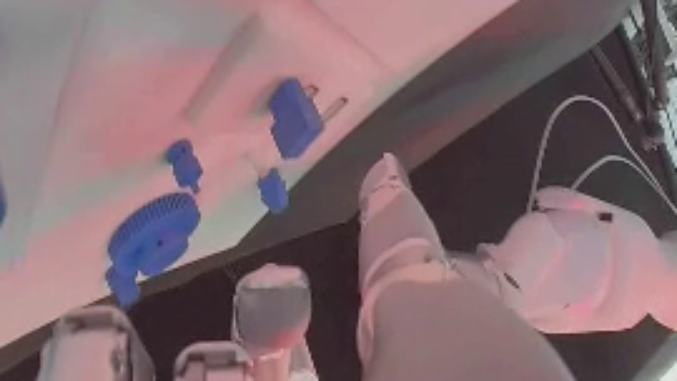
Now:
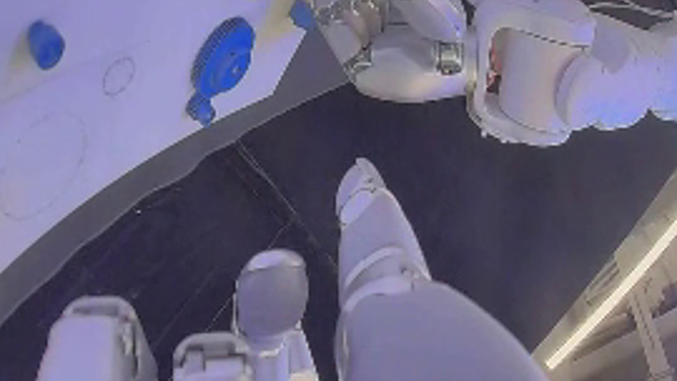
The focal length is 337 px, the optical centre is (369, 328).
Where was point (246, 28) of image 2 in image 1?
[187, 208]
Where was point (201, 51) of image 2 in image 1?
[122, 227]
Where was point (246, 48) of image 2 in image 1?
[184, 233]
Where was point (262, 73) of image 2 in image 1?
[221, 230]
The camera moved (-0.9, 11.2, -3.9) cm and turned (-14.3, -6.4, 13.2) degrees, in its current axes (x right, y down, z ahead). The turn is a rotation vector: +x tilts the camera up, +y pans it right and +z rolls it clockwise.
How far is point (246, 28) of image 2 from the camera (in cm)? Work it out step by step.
Same point in image 1: (187, 208)
Lens distortion: too large to triangulate
Estimated depth ≈ 21.8 cm
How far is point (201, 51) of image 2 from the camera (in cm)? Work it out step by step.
Same point in image 1: (122, 227)
Lens distortion: too large to triangulate
Estimated depth ≈ 20.2 cm
